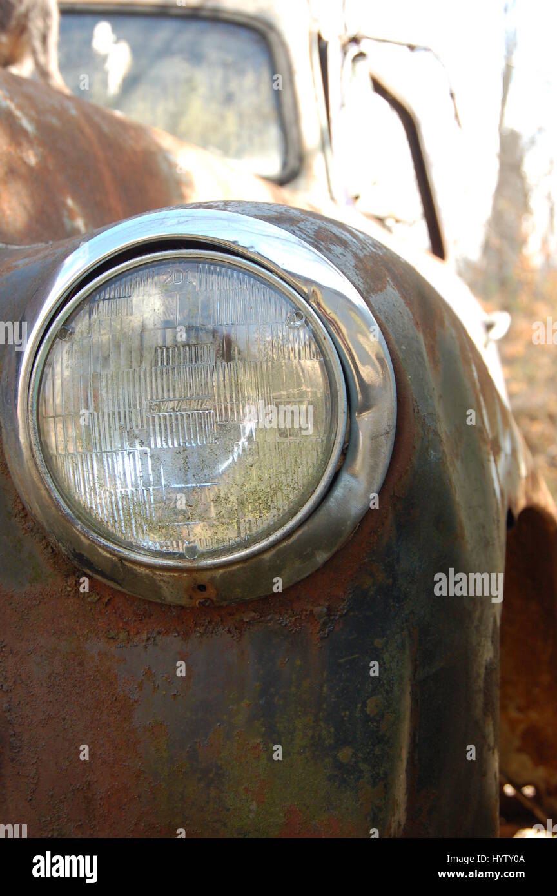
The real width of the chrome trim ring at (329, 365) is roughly 17.7 centimeters.
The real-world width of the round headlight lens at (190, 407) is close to 17.4 centimeters.
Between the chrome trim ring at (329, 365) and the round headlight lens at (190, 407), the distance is 8.0 centimeters.
